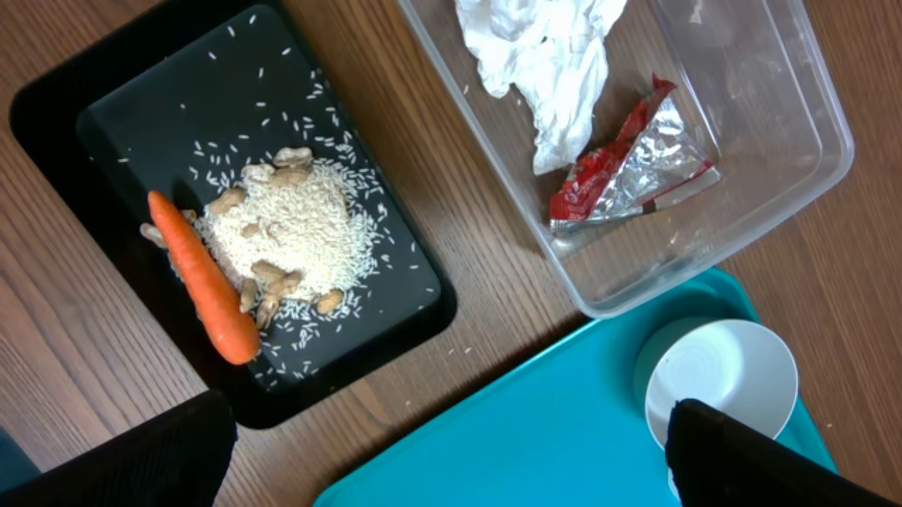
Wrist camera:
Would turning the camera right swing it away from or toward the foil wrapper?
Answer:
toward
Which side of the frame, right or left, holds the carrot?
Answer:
left
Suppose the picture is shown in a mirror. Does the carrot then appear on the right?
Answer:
yes
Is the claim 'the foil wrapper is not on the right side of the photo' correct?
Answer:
no
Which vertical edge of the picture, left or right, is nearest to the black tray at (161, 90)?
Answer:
left
